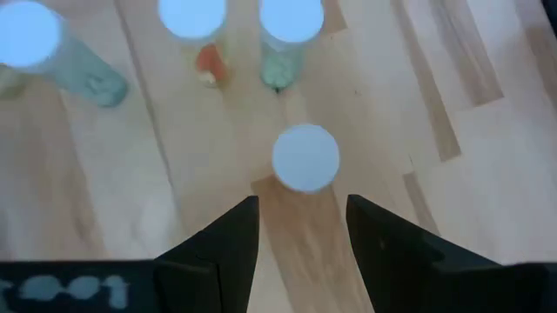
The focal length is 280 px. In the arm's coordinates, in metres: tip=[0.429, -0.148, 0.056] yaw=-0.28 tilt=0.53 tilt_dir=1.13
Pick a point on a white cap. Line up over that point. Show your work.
White cap: at (306, 156)
Spot straight below the gripper: (289, 208)
Gap right in the image ≈ 0.001 m
Gap up in the image ≈ 0.020 m
Image right, in the arm's axes = (cos(yaw), sin(yaw)) = (cos(-0.28), sin(-0.28)) = (0.961, -0.276)
Image up, in the arm's axes = (-sin(yaw), cos(yaw)) = (0.276, 0.961)
Move = gap right × image right + gap up × image up = 0.001 × (0.961, -0.276) + 0.020 × (0.276, 0.961) = (0.006, 0.019) m
Goal = tip + move = (0.429, -0.148) + (0.006, 0.019) = (0.435, -0.129) m
Distance to move = √(0.006² + 0.019²) = 0.01992 m
Lined up before the move (within 0.02 m)? 0.01992 < 0.02, so yes
